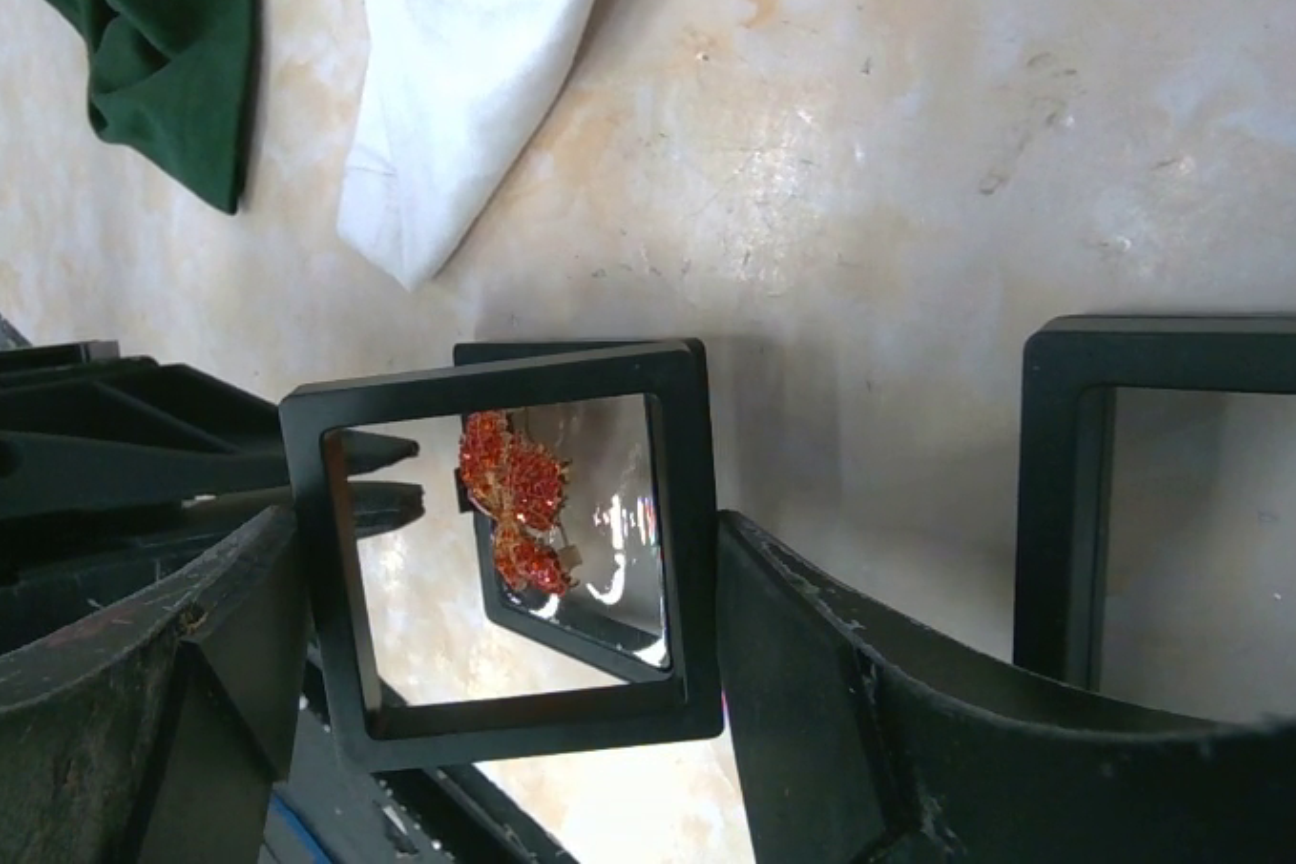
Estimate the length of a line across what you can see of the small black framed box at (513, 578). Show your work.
True size: about 6.9 cm
Opposite edges: (490, 361), (532, 753)
Size in the image = sqrt((532 - 490)^2 + (753 - 361)^2) = 394 px
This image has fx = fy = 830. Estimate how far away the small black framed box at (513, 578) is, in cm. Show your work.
Distance from the camera = focal length * true size / size in the image = 830 * 6.9 / 394 = 14.5 cm
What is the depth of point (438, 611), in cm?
24.0
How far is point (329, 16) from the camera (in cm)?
22.2
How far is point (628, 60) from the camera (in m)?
0.16
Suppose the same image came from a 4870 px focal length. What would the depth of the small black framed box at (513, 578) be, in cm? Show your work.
Distance from the camera = focal length * true size / size in the image = 4870 * 6.9 / 394 = 85.3 cm
